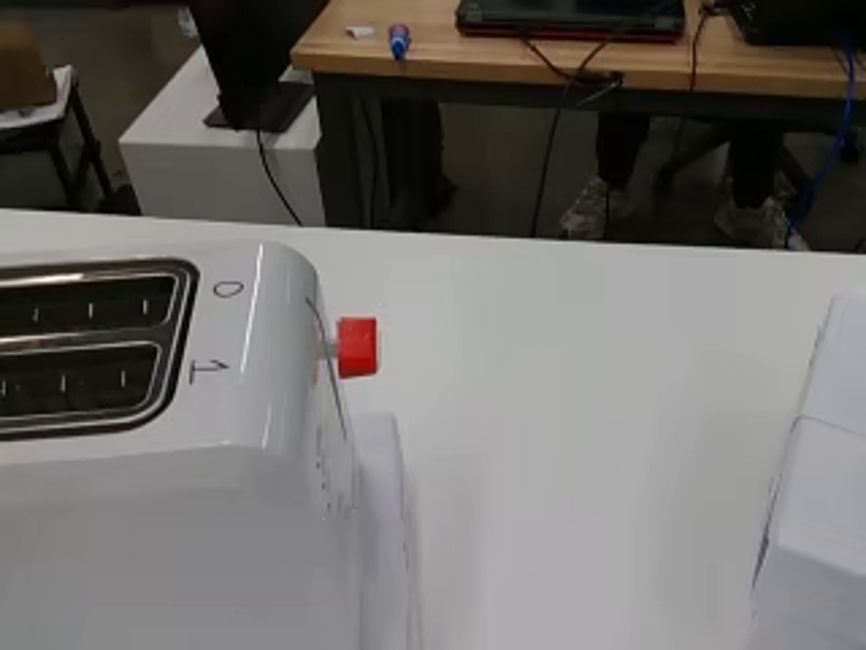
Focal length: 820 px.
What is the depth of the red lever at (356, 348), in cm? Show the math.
Physical size ≈ 2.0 cm
Edges: (336, 348), (377, 348)
Size in pixels = 377 − 336 = 41 px
Distance from the camera = focal length × physical size ÷ size in pixels = 820 × 2.0 ÷ 41 = 40.0 cm
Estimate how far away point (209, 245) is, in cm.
39.5
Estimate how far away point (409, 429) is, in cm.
62.3
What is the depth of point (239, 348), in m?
0.343
